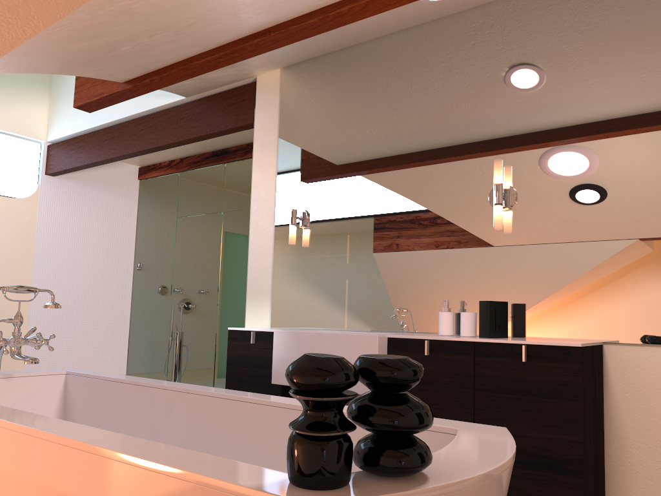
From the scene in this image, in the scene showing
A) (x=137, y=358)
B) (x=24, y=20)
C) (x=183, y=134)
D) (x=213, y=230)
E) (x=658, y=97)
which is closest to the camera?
(x=24, y=20)

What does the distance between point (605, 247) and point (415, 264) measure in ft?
2.95

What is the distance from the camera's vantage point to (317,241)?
3349 millimetres

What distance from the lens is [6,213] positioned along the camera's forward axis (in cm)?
515

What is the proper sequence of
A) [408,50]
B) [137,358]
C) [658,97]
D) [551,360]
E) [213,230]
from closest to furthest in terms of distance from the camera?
1. [551,360]
2. [658,97]
3. [408,50]
4. [213,230]
5. [137,358]

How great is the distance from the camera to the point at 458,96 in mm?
2925

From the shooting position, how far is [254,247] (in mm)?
3669

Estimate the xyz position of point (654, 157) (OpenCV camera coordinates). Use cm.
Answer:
(133, -47, 235)

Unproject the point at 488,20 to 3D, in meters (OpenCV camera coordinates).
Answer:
(0.80, -1.26, 2.89)

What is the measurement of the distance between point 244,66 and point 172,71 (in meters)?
0.76

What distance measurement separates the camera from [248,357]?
3.09 m

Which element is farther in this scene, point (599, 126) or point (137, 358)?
point (137, 358)

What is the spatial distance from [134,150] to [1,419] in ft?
11.7

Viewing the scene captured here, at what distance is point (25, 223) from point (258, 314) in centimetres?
299

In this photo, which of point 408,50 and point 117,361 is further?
point 117,361

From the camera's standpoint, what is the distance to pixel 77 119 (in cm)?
517

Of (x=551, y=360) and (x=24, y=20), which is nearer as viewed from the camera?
(x=24, y=20)

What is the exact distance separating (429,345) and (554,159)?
3.35 feet

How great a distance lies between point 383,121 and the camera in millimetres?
3178

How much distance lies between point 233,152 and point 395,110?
102 inches

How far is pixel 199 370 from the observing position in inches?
213

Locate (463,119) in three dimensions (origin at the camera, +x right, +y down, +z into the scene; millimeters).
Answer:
(673, -766, 2887)

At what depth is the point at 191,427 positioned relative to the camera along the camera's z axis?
6.61 feet
